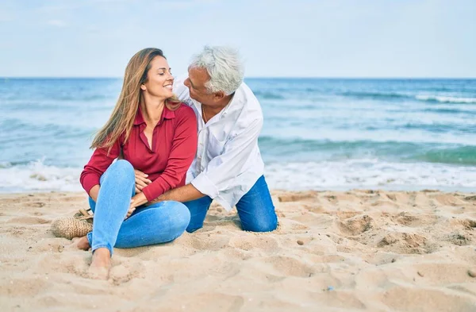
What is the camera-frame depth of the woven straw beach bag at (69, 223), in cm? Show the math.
Edges: (52, 233), (93, 215)
Actual size across the view ~ 31.0 cm
Apparent size = sqrt((93 - 52)**2 + (233 - 215)**2) = 45 px
Focal length ~ 490 px
Depth = focal length * actual size / apparent size = 490 * 31.0 / 45 = 337.6 cm
